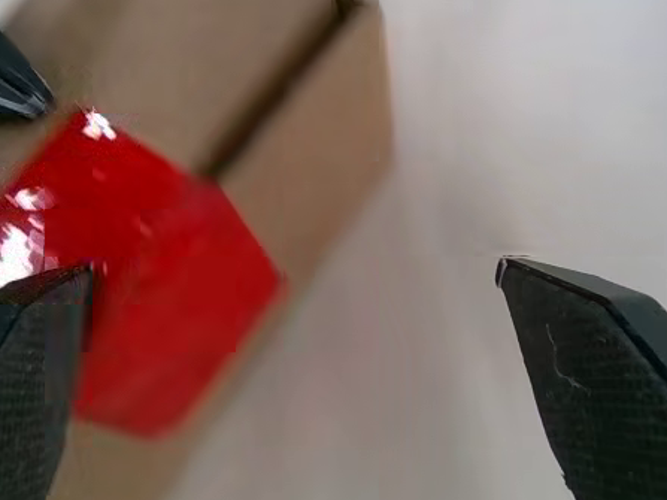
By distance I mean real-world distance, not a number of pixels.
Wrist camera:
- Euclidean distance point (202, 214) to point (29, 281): 3.6 cm
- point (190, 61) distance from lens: 12.6 cm
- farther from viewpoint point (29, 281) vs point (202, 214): point (202, 214)
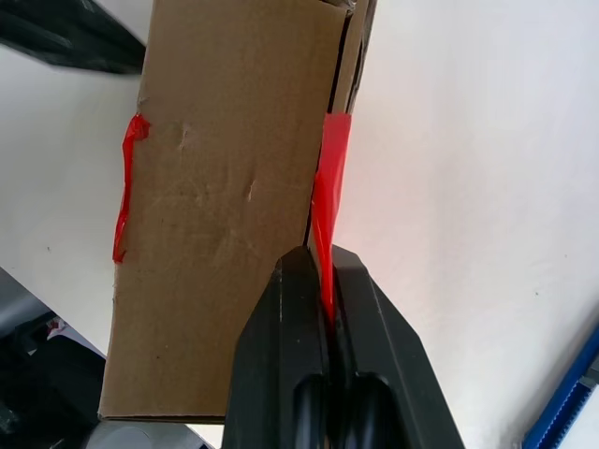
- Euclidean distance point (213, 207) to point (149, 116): 3.4 cm
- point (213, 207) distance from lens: 11.0 cm
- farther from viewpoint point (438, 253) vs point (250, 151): point (438, 253)
